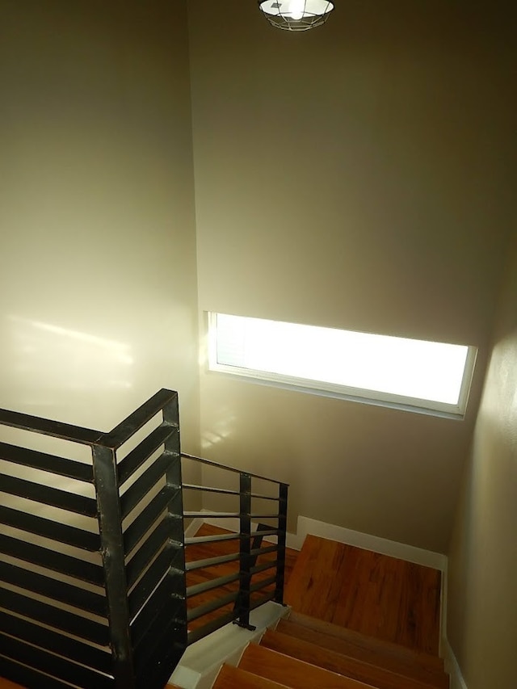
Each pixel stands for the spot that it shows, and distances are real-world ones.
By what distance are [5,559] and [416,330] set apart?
2458 mm

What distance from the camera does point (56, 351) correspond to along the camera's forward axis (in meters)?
2.25

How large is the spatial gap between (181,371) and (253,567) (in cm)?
139

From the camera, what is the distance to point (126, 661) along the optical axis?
1395mm

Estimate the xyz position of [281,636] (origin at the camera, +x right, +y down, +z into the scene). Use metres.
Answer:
(0.12, 1.53, 2.66)

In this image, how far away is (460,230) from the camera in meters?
2.82

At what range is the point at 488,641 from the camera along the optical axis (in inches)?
79.3

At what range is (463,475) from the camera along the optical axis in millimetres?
3273

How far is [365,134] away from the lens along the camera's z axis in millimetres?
2838

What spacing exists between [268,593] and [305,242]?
2.23 m

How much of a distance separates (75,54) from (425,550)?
12.1 ft

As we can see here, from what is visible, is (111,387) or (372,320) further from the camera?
(372,320)

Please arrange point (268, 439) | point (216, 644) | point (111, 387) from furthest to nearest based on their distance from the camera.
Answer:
1. point (268, 439)
2. point (111, 387)
3. point (216, 644)

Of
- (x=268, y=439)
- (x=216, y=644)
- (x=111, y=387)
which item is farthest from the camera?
(x=268, y=439)

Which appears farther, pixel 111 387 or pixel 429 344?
pixel 429 344

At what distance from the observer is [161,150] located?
2.87m

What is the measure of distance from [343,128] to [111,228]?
1416mm

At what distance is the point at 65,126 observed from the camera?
214 centimetres

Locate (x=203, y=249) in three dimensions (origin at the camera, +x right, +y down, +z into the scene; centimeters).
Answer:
(-37, -64, 344)

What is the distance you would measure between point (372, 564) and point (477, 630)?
5.12 feet

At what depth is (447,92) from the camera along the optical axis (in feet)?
8.56

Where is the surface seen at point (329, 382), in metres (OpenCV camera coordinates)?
(0.50, 0.27, 3.55)
